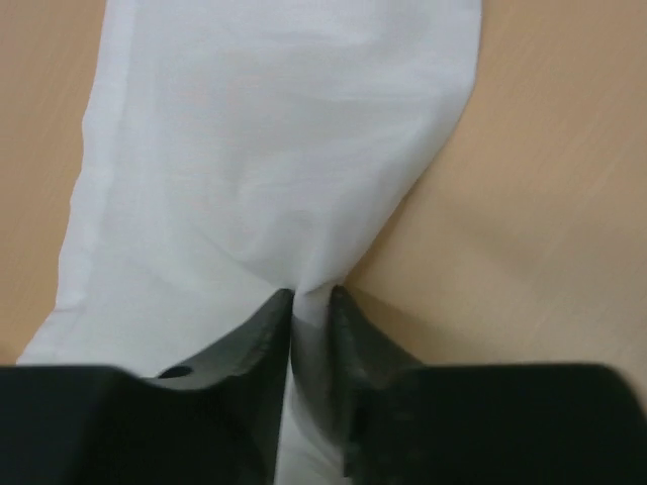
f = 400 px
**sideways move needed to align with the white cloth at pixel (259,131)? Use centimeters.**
left 2.0 cm

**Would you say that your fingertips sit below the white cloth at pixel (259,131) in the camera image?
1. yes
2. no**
1

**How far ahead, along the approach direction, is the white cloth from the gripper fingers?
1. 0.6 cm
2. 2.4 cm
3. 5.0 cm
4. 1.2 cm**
3

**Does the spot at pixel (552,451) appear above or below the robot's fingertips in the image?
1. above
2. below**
2

